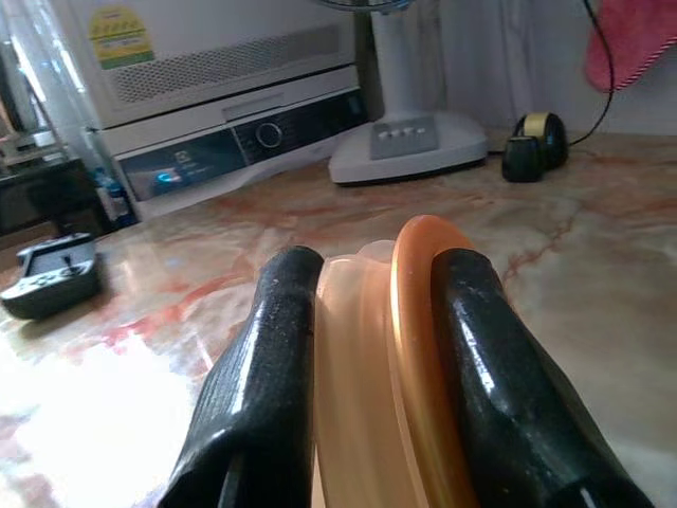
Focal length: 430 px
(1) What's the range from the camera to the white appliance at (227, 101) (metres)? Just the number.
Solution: 0.797
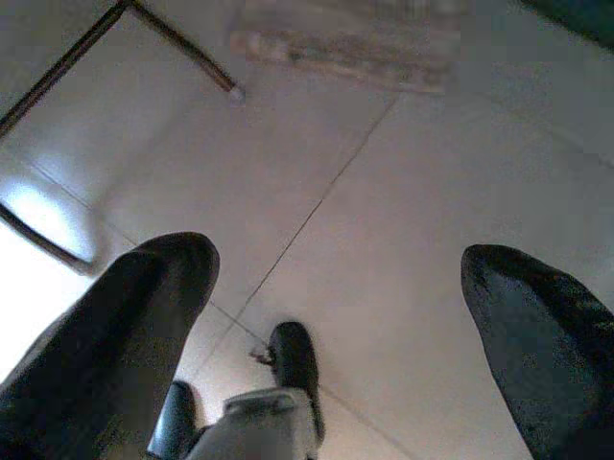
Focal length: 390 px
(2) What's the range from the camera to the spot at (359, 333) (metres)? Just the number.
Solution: 0.639
